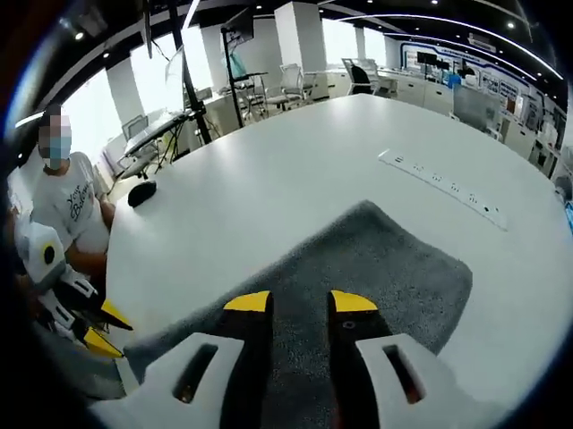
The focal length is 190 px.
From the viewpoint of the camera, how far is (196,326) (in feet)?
0.50

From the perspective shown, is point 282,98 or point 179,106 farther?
point 282,98

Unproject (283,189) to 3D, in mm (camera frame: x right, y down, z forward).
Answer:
(-20, -33, 301)

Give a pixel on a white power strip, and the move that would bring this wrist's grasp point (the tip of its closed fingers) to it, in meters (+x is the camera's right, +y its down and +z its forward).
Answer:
[443, 182], offset (0.250, -0.103, 0.132)

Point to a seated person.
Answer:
[67,209]

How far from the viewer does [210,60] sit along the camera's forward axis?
2952 millimetres

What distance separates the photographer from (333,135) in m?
0.43

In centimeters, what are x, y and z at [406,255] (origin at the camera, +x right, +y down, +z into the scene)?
(12.4, 5.2, 18.3)

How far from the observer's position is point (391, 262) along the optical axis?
0.18 meters

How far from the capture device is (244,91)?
1.83m

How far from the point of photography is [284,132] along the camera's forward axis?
483 mm

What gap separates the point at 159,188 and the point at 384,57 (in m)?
6.96

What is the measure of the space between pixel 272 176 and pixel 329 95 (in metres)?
4.16

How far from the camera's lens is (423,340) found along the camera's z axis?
113 mm

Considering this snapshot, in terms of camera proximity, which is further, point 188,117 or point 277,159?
point 188,117

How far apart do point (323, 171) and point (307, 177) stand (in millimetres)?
32

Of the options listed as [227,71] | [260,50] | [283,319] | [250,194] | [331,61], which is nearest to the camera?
[283,319]

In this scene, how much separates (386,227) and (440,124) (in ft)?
1.85

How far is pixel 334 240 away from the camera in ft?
0.70
